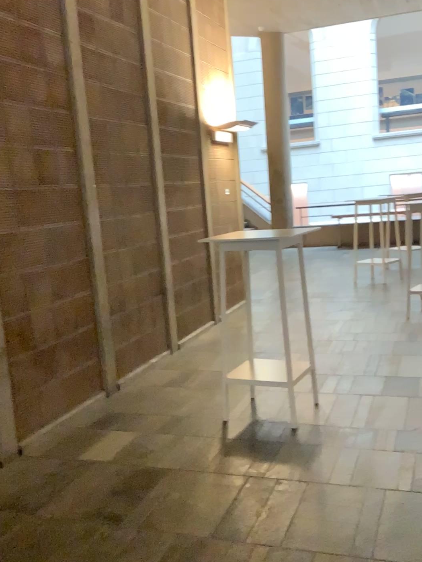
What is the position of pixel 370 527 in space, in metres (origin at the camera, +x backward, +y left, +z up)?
(-2.72, -0.67, -1.05)

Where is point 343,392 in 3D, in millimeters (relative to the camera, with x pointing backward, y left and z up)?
(-4423, -905, -766)

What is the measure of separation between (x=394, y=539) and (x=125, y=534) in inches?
44.7

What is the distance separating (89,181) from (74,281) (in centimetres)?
75

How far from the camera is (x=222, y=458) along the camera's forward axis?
3522 millimetres

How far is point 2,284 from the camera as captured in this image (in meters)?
3.72

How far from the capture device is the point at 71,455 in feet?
12.2

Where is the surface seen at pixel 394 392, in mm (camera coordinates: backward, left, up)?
(-4382, -1243, -758)

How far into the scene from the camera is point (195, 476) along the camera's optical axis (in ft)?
10.9

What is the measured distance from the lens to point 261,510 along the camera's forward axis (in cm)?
293

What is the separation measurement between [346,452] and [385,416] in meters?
0.59

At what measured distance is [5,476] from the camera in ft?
11.3

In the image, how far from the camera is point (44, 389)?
162 inches

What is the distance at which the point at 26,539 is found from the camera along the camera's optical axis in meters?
2.82

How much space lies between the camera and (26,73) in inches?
159
